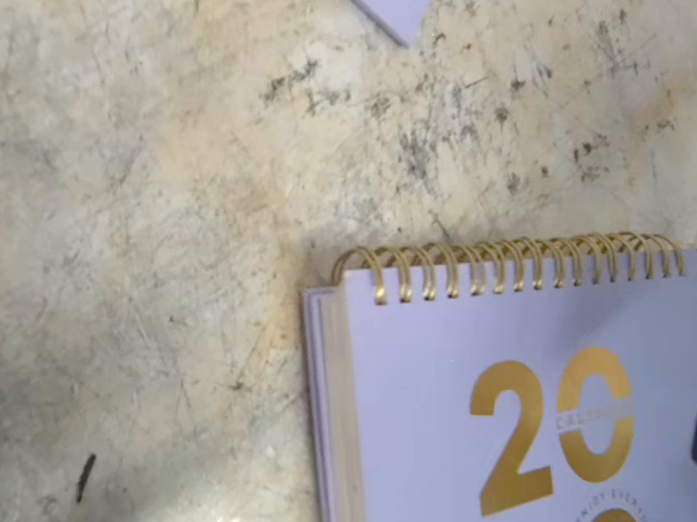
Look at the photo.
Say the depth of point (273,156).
16.0 cm.
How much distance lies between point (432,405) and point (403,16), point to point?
9.8 cm.
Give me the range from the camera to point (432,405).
16.6 cm.
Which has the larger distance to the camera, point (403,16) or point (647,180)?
Point (647,180).
